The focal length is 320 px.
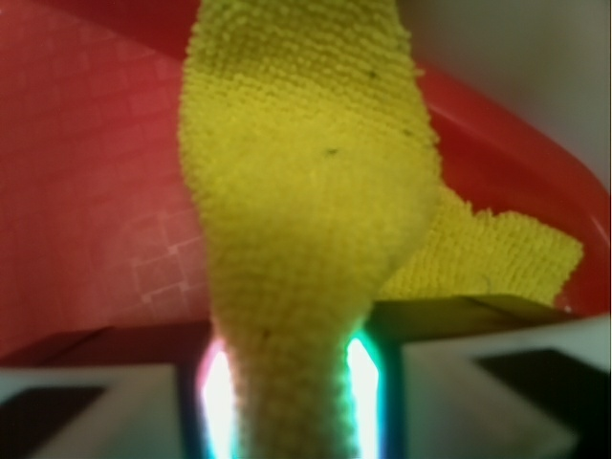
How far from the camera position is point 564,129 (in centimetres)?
8.4

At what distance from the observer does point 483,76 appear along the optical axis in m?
0.079

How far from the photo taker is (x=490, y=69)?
0.080 meters

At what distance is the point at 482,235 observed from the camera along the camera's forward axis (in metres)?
0.072

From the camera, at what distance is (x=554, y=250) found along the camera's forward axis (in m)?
0.071
